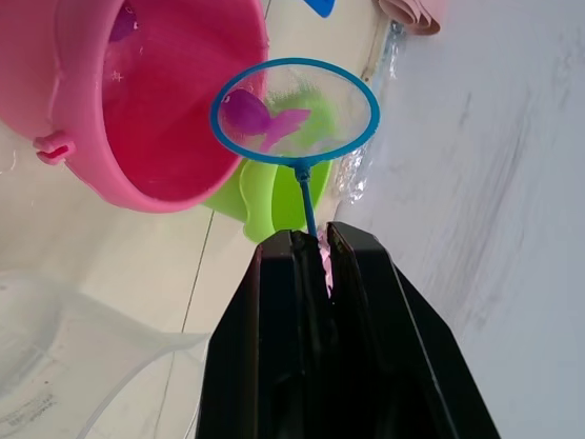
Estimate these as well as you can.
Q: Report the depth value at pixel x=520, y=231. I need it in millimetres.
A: Pixel x=520, y=231 has a depth from the camera of 603 mm.
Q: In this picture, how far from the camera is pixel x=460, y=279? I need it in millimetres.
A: From where the picture was taken, pixel x=460, y=279 is about 633 mm away.
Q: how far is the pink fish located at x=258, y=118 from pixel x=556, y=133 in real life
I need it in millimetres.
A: The distance from pixel x=556, y=133 to the pink fish located at x=258, y=118 is 577 mm.
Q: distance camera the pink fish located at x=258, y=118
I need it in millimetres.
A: The distance from the camera to the pink fish located at x=258, y=118 comes out to 181 mm.
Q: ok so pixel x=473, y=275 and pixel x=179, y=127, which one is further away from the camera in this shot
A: Comparing pixel x=179, y=127 and pixel x=473, y=275, the more distant object is pixel x=473, y=275.
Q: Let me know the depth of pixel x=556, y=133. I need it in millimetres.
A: Along the camera's viewing axis, pixel x=556, y=133 is 591 mm out.
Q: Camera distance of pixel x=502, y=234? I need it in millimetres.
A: In camera coordinates, pixel x=502, y=234 has a depth of 614 mm.
